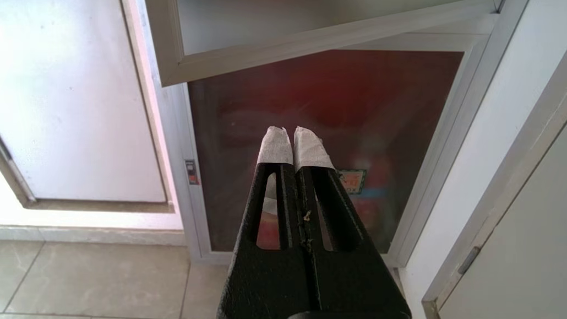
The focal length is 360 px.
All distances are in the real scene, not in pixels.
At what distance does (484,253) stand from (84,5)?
1.129m

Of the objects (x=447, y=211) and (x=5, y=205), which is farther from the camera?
(x=5, y=205)

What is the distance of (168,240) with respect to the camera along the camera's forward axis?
1405 mm

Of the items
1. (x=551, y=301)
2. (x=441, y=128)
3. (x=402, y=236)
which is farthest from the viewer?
(x=402, y=236)

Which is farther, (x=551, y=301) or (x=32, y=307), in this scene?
(x=32, y=307)

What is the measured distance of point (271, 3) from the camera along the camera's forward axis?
43.7 cm

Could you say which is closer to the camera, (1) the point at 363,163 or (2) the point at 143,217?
(1) the point at 363,163

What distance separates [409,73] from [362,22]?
0.842 ft

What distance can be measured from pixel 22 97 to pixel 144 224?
24.15 inches

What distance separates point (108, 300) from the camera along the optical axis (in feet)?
4.030

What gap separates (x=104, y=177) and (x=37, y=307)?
509mm

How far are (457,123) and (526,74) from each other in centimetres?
19.0

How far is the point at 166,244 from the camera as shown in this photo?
56.00 inches

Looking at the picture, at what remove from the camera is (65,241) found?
138.6 centimetres

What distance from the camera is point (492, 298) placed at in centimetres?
80.6

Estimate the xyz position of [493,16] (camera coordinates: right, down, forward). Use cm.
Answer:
(37.9, -26.0, 65.7)

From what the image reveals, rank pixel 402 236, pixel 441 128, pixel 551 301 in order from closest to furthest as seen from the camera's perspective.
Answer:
pixel 551 301 → pixel 441 128 → pixel 402 236

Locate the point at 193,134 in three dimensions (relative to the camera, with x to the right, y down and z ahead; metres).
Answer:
(-0.216, -0.059, 0.833)

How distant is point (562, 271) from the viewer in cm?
61.6

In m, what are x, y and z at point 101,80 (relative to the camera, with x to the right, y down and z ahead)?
(-0.523, -0.225, 0.975)

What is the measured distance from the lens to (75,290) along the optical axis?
1.245 m

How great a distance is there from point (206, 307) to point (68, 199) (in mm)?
664

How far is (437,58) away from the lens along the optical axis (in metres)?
0.722
